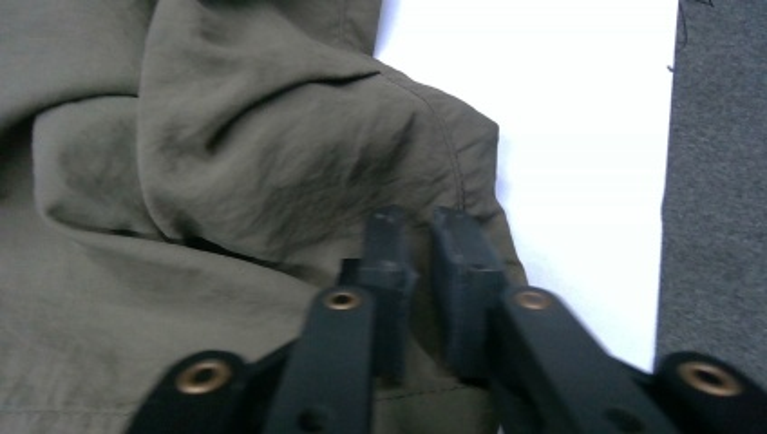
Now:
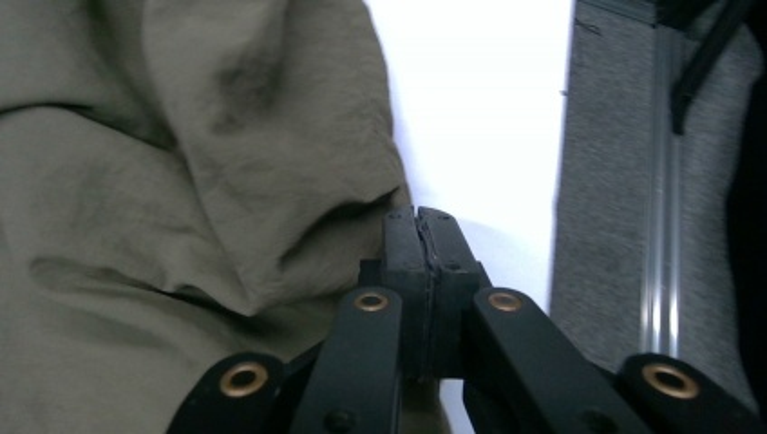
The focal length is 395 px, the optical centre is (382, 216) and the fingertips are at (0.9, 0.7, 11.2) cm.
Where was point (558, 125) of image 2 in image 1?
[665, 109]
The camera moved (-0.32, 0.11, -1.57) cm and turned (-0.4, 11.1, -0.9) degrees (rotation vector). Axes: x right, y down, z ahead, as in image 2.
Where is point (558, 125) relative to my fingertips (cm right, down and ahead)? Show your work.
Match in image 1: (665, 109)
Lens distortion: small
Without the rotation = (665, 109) rotated by (0.4, -11.1, 0.9) degrees = (564, 121)
Parallax in x = 564 − 558 = 6 px, too small to triangulate
Depth ≈ 16.2 cm
Right of the camera = (x − centre x) × depth / focal length = (558 − 382) × 16.2 / 395 = 7.2 cm
Down from the camera = (y − centre y) × depth / focal length = (125 − 216) × 16.2 / 395 = -3.7 cm
From the fingertips = (right, down, depth) − fingertips = (7.2, -3.7, 16.2) − (0.9, 0.7, 11.2) = (6.3, -4.4, 5.0) cm
Would the fingertips close on that exact spot? no
